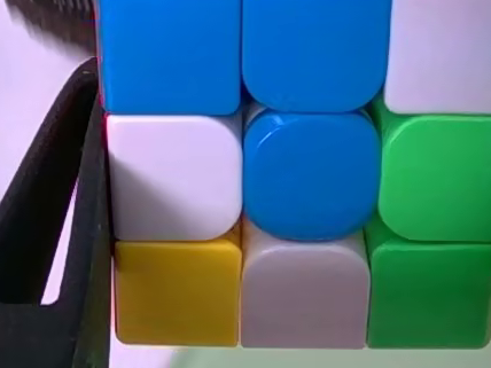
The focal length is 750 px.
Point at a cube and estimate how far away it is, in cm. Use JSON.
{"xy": [312, 136], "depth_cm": 11.2}
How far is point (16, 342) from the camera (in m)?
0.08
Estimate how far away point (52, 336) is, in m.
0.08
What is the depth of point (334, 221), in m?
0.12
